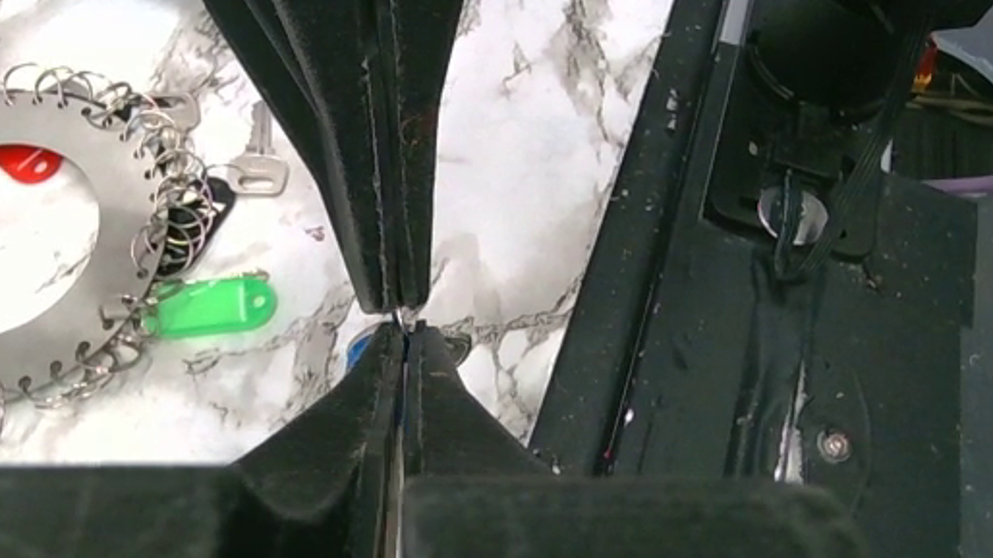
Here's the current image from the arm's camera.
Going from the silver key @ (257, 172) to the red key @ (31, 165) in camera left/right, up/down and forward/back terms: 0.095m left, 0.003m up and 0.005m back.
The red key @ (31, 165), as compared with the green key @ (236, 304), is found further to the left in the image.
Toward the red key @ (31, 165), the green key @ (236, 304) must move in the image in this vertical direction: up.
